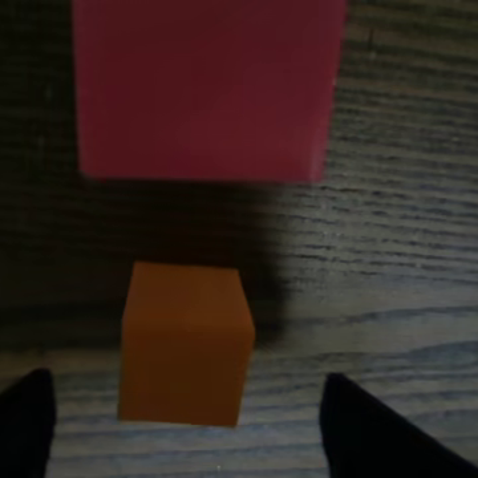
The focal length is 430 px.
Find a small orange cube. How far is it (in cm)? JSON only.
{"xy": [189, 333], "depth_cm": 8.2}
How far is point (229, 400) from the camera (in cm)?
8.7
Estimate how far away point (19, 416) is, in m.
0.079
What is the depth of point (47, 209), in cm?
10.0
